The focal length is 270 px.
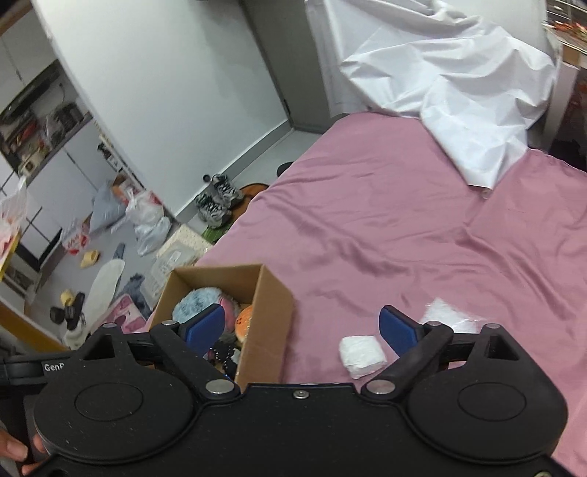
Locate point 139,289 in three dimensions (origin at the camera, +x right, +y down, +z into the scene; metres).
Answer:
(-0.781, 0.230, 1.149)

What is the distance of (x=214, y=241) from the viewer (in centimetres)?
118.5

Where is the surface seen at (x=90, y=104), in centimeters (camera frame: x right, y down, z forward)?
(-91.4, -59.5, 81.4)

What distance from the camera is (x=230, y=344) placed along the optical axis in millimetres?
308

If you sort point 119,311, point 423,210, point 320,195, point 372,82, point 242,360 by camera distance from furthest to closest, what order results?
point 119,311
point 372,82
point 320,195
point 423,210
point 242,360

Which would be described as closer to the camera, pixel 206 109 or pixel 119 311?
pixel 119 311

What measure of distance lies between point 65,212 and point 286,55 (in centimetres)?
214.5

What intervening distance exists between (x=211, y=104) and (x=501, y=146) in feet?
4.258

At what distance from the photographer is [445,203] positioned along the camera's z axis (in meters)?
0.364

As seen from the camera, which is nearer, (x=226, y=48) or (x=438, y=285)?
(x=438, y=285)

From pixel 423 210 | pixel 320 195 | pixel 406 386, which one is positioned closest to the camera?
pixel 406 386

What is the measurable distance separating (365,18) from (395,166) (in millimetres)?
448

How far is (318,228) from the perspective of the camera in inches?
15.84

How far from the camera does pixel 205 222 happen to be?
1305mm

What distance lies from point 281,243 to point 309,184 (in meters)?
0.134

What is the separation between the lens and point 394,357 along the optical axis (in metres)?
0.262

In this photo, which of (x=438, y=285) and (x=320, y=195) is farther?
(x=320, y=195)

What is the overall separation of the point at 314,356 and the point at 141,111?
1242 mm

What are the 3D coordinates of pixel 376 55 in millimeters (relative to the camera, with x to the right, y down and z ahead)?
(182, -444, 528)

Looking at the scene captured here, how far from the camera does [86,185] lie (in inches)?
69.54

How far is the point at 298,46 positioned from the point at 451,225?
1.224 m

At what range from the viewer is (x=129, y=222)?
160.9 centimetres

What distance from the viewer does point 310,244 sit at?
39.9 cm
